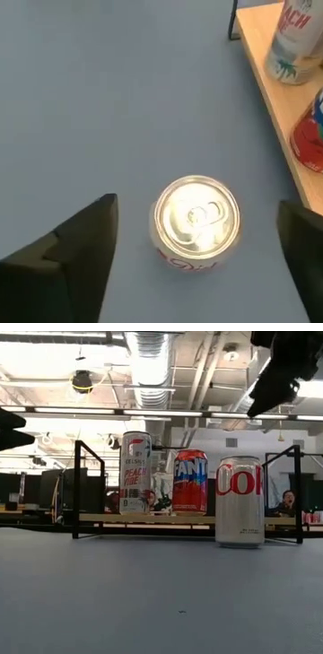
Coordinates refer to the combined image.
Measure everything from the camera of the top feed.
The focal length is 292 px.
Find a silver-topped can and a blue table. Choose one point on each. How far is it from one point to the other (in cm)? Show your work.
Silver-topped can: pixel (197, 222), depth: about 18.7 cm
Blue table: pixel (46, 107), depth: about 36.4 cm
Difference in the image plane: about 20.6 cm
Depth difference = 36.4 - 18.7 = 17.7 cm
Straight-line distance = sqrt(difference in the image plane^2 + depth difference^2) = sqrt(20.6^2 + 17.7^2) = 27.2 cm
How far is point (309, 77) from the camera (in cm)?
31.2
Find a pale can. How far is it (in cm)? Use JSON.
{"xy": [306, 36], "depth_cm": 27.1}
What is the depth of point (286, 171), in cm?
32.1
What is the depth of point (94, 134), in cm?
34.7
